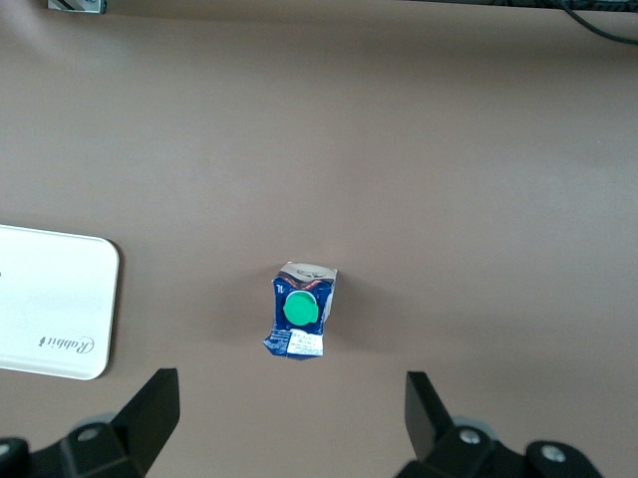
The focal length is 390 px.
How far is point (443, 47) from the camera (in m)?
0.56
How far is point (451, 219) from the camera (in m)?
0.57
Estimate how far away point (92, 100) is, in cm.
58.7
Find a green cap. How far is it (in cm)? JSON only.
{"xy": [300, 308], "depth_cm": 38.6}
